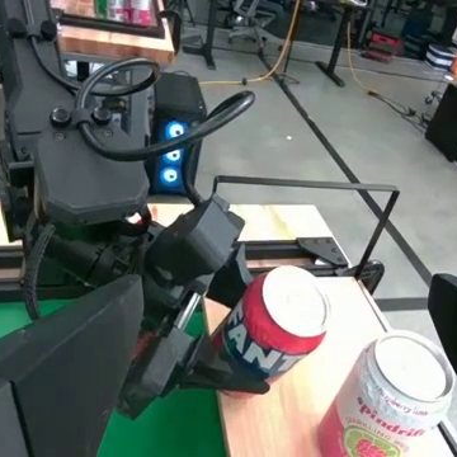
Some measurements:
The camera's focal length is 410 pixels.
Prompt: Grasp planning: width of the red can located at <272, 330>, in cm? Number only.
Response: 5.9

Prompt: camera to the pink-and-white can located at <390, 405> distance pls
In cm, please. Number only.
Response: 25.8

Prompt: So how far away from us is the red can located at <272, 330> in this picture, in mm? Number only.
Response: 271

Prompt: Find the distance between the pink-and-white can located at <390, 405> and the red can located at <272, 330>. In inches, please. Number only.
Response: 3.4

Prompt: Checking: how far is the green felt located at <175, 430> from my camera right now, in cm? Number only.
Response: 36.9

